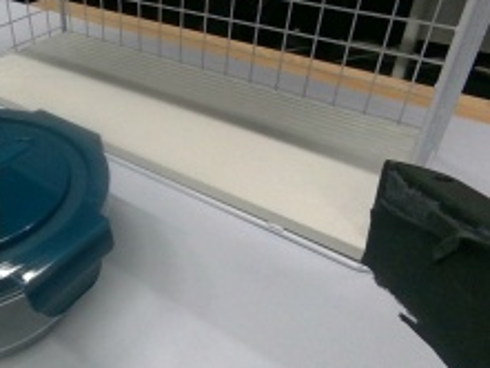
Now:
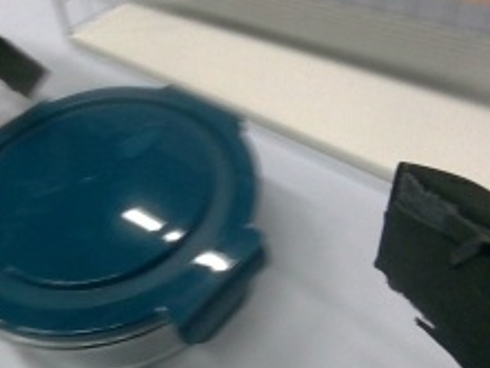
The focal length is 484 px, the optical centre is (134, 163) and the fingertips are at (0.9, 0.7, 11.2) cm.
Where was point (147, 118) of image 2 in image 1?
[17, 134]
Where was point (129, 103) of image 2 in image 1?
[2, 122]
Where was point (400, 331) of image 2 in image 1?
[228, 321]
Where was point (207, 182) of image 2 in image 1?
[63, 185]
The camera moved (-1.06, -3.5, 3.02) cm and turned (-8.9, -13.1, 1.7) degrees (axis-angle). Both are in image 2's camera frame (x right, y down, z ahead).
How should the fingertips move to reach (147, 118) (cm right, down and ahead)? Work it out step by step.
Same point in image 1: (17, 134)
Lens distortion: small
Without the rotation = (17, 134) rotated by (8.9, 13.1, -1.7) degrees = (127, 61)
Shift in y = 61 - 118 = -57 px
Pixels from centre = 61 - 163 = -102 px
Depth = (focal length · move down - pixels from centre · move ahead) / shift = (484 · (-3.5) - (-102) · 3.02) / (-57) = (-1694 - (-308.04)) / (-57) = -1385.96 / (-57) = 24.3 cm
Right of the camera = (x - centre x) · depth / focal length = (147 - 134) · 24.3 / 484 = 0.7 cm
Down from the camera = (y - centre y) · depth / focal length = (118 - 163) · 24.3 / 484 = -2.3 cm
Offset = (right, down, depth) - fingertips = (0.7, -2.3, 24.3) - (0.9, 0.7, 11.2) = (-0.2, -3.0, 13.1) cm
Is that point where the fingertips would close? no
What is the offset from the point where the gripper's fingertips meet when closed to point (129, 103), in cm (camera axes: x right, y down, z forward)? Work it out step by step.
Same point in image 1: (2, 122)
Lens distortion: small
Without the rotation = (2, 122) rotated by (8.9, 13.1, -1.7) degrees = (112, 50)
Shift in y = 50 - 103 = -53 px
Pixels from centre = 50 - 163 = -113 px
Depth = (focal length · move down - pixels from centre · move ahead) / shift = (484 · (-3.5) - (-113) · 3.02) / (-53) = (-1694 - (-341.26)) / (-53) = -1352.74 / (-53) = 25.5 cm
Right of the camera = (x - centre x) · depth / focal length = (129 - 134) · 25.5 / 484 = -0.3 cm
Down from the camera = (y - centre y) · depth / focal length = (103 - 163) · 25.5 / 484 = -3.2 cm
Offset = (right, down, depth) - fingertips = (-0.3, -3.2, 25.5) - (0.9, 0.7, 11.2) = (-1.2, -3.9, 14.3) cm
Is that point where the fingertips would close? no
